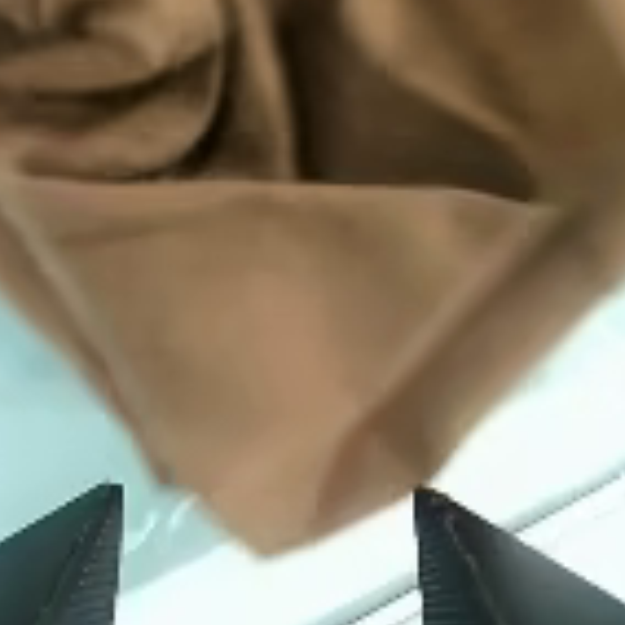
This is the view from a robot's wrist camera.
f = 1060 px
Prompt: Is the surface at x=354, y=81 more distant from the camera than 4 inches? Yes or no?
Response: Yes.

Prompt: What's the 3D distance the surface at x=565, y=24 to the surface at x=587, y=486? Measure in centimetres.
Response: It comes to 16.1 centimetres.

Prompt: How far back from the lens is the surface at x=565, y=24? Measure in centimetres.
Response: That's 22.9 centimetres.

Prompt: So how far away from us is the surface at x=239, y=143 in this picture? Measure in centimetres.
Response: Close to 20.5 centimetres.

